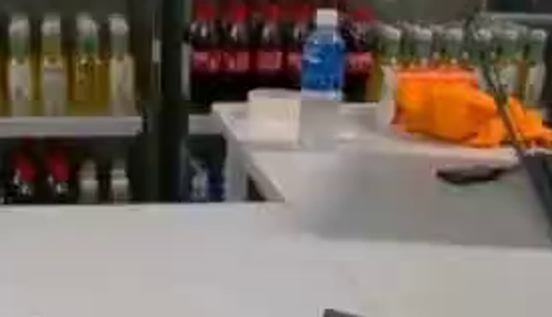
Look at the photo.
Does pixel <528, 313> sit beyond the 83 centimetres mark from the camera? Write 1 for yes and 0 for no.
0
What distance separates pixel <486, 117> from the camera? I need it in centimetres. Roughly is fine.
Around 113 centimetres.
What's the depth to pixel <470, 79>? I need it in centimetres. Roughly is fine.
That's 124 centimetres.
Which is further off, pixel <346, 123> or pixel <408, 199>?
I'd go with pixel <346, 123>.
What's the depth to pixel <464, 191>? I need it in centimetres. Roughly is fine.
88 centimetres.
How far back from the lens is pixel <203, 125>? I need it in centimetres. Roughly is fine.
It's about 142 centimetres away.
